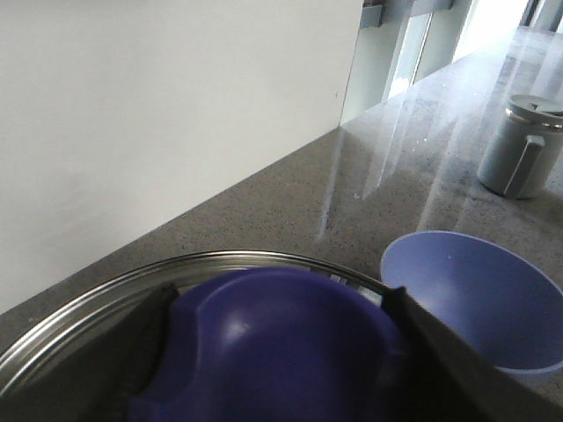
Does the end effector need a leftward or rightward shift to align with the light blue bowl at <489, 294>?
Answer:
right
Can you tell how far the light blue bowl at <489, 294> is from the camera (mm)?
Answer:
395
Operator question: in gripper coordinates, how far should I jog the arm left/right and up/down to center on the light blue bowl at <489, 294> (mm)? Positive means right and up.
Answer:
(191, -153)
